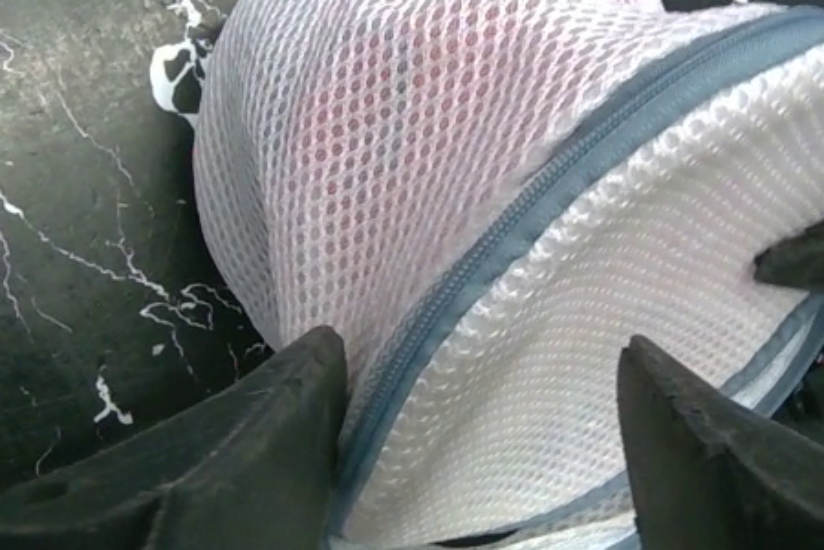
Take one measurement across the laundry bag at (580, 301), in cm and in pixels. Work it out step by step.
Physical size ≈ 18.5 cm
Opposite edges: (197, 145), (794, 388)
Size in the image = √((794 - 197)² + (388 - 145)²) = 645 px
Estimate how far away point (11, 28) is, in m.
0.213
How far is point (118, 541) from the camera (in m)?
0.059
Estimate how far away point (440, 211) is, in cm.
14.0
